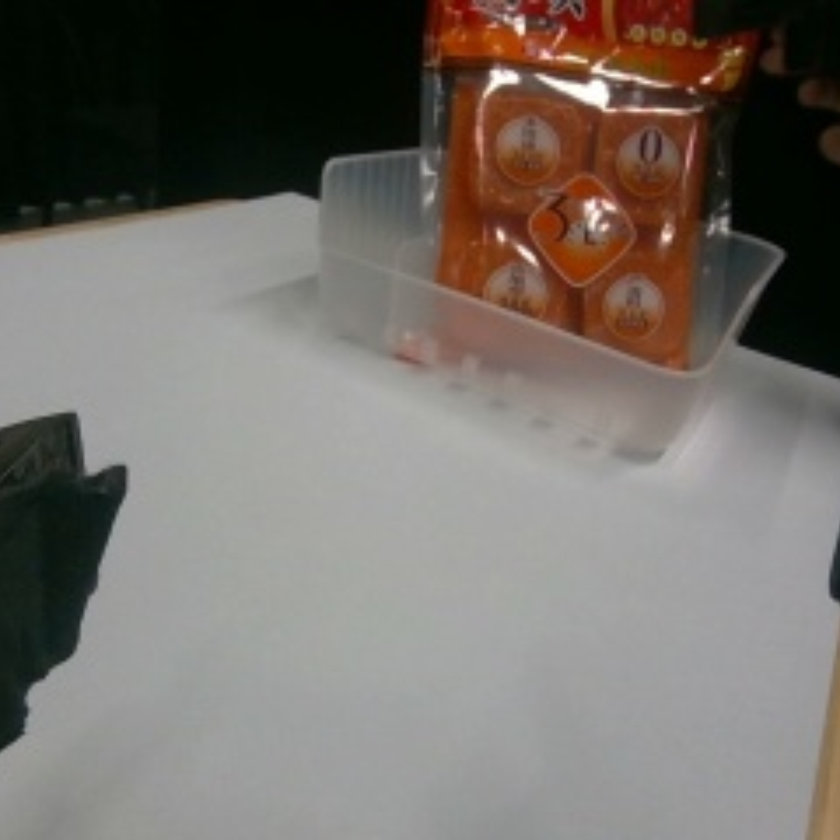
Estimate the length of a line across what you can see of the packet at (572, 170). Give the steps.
True size ≈ 16.5 cm
Opposite edges: (426, 150), (724, 191)
Size in pixels = sqrt((724 - 426)^2 + (191 - 150)^2) = 301 px
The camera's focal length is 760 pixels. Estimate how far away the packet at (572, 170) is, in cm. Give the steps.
Depth = focal length * true size / size in pixels = 760 * 16.5 / 301 = 41.7 cm
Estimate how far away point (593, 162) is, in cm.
40.1
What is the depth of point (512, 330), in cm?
37.7
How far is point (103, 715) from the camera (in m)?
0.206
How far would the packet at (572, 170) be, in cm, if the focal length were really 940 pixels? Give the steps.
Depth = focal length * true size / size in pixels = 940 * 16.5 / 301 = 51.5 cm
